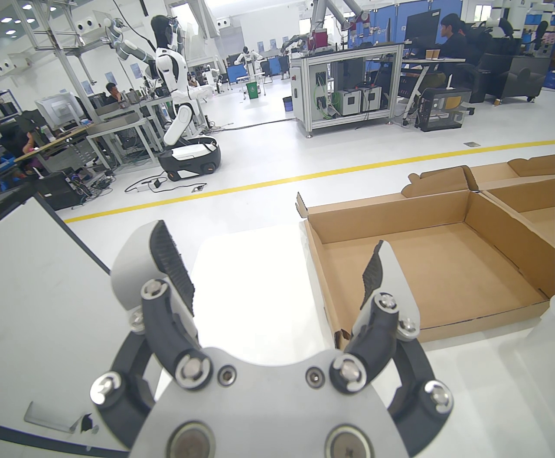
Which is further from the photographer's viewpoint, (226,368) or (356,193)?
(356,193)

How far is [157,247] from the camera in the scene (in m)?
0.09

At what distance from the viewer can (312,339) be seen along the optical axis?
0.29 meters

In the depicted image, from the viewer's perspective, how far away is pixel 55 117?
2628 mm

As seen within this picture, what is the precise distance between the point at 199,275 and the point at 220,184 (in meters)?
1.97

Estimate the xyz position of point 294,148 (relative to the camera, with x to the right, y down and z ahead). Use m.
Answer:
(0.309, -1.059, 2.621)

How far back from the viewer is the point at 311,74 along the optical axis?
2.47 metres

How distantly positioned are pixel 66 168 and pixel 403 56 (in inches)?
174.23

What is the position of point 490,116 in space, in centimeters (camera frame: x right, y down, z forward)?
(293.0, -153.8, 247.6)

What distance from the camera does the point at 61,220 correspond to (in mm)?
429

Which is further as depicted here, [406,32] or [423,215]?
[406,32]

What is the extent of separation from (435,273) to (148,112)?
398.8 centimetres

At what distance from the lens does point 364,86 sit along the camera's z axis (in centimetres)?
276.3

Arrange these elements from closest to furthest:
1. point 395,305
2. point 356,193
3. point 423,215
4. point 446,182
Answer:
1. point 395,305
2. point 423,215
3. point 446,182
4. point 356,193

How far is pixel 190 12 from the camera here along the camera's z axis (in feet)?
14.70

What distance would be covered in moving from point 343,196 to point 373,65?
2979 millimetres

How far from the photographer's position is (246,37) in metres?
4.96

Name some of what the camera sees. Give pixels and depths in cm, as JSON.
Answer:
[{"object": "box", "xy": [434, 269], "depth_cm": 32.3}]
